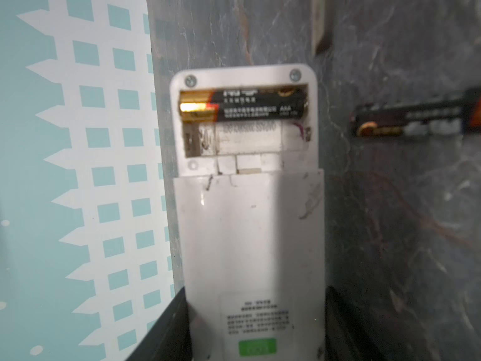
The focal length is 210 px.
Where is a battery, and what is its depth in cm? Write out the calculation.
Position in the image: (282, 102)
Edges: (179, 106), (307, 101)
Apparent size = √((307 − 179)² + (106 − 101)²) = 128 px
True size ≈ 4.5 cm
Distance from the camera = focal length × true size ÷ apparent size = 210 × 4.5 ÷ 128 = 7.4 cm
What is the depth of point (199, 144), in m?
0.07
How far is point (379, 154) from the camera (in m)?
0.07
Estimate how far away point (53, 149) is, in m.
0.32
